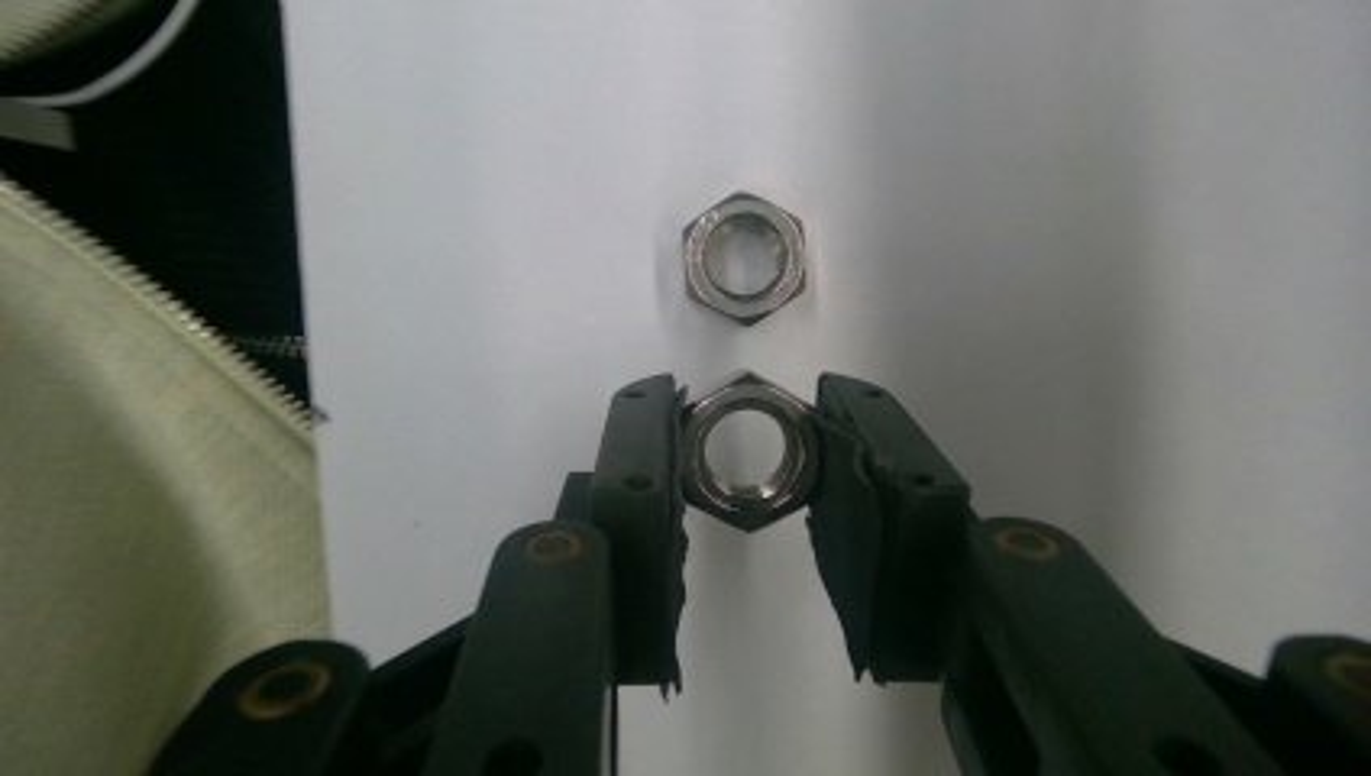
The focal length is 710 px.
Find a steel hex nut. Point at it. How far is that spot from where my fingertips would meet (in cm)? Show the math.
Where the fingertips would meet: pixel (739, 428), depth ≈ 11.2 cm
Steel hex nut: pixel (745, 211), depth ≈ 12.4 cm
Forward = object depth − fingertip depth = 12.4 − 11.2 = 1.2 cm
Right of the fingertips ≈ 0.2 cm
Down from the fingertips ≈ -3.7 cm
Straight-line distance = √(forward² + right² + down²) = √(1.2² + 0.2² + (-3.7)²) = 3.9 cm
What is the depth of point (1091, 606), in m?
0.062
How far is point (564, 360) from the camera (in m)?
0.135
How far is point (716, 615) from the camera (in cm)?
13.8
